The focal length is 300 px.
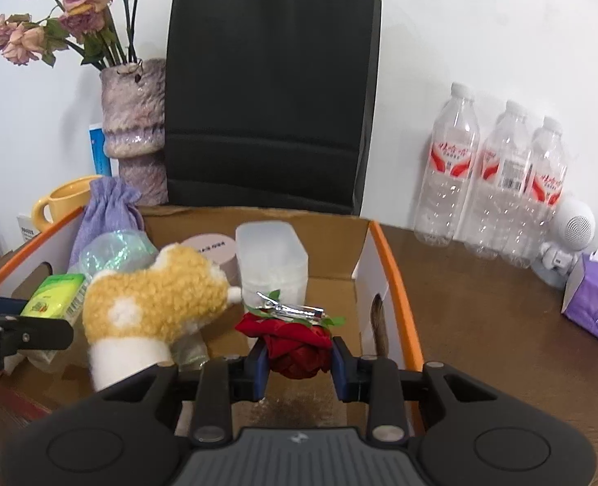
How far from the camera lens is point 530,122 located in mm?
311

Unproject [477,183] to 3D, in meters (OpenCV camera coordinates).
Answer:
(0.236, -0.085, 0.351)

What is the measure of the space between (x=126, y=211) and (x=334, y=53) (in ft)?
0.824

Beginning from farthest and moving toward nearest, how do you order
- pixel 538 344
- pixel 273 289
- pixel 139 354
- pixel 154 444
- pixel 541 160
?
pixel 541 160
pixel 538 344
pixel 273 289
pixel 139 354
pixel 154 444

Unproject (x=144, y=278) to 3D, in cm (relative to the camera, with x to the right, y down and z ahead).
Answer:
(-9.5, 2.0, 16.9)

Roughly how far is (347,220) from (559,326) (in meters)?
0.294

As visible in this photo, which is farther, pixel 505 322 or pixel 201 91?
pixel 201 91

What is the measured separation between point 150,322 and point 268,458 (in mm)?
139

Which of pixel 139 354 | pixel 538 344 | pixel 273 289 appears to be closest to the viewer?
pixel 139 354

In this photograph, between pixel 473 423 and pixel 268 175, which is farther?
pixel 268 175

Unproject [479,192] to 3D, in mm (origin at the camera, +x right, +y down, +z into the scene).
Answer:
(240, -74, 354)

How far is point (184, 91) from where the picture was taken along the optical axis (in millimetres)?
322

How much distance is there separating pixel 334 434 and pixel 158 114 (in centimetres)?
45.7

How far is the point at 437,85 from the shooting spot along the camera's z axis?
1.124ft

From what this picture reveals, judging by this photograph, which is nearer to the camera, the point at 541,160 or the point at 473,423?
the point at 473,423

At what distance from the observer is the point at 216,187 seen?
0.368 meters

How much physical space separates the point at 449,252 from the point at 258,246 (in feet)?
0.991

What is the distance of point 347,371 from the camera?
3.91 inches

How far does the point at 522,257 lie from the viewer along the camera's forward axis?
366 mm

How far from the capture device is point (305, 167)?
12.55 inches

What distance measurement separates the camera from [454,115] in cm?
32.5

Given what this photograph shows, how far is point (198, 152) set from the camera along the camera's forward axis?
0.354 meters

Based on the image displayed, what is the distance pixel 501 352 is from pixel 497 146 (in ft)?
0.839
